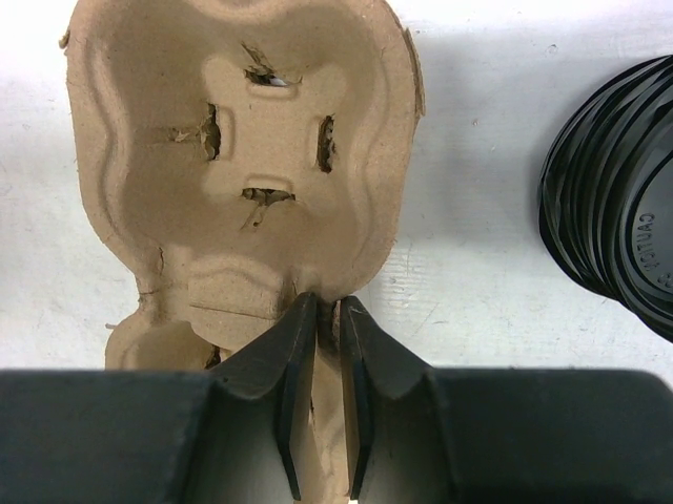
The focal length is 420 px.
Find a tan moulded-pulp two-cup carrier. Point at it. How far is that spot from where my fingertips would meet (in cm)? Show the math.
Where the fingertips would meet: pixel (326, 302), depth ≈ 14.9 cm
Tan moulded-pulp two-cup carrier: pixel (244, 126), depth ≈ 16.2 cm
Ahead = object depth − fingertip depth = 16.2 − 14.9 = 1.3 cm
Right of the fingertips ≈ -3.2 cm
Down from the fingertips ≈ -6.8 cm
Total distance = √(ahead² + right² + down²) = √(1.3² + (-3.2)² + (-6.8)²) = 7.6 cm
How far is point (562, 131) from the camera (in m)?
0.15
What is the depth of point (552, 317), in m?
0.20
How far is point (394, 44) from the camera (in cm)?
10.9
